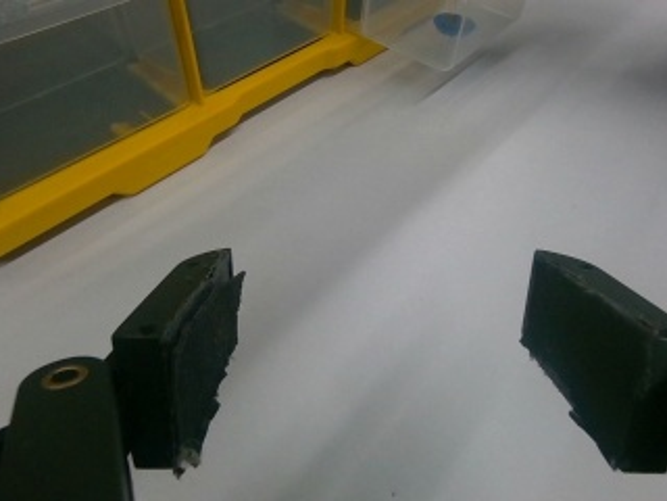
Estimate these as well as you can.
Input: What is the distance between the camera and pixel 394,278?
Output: 22.3 cm
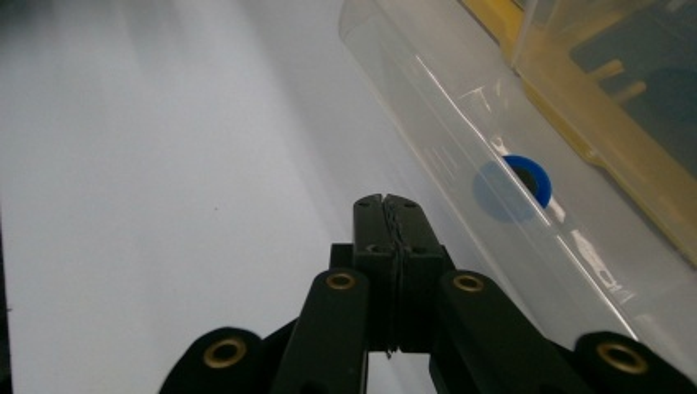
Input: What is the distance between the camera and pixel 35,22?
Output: 30.5 cm
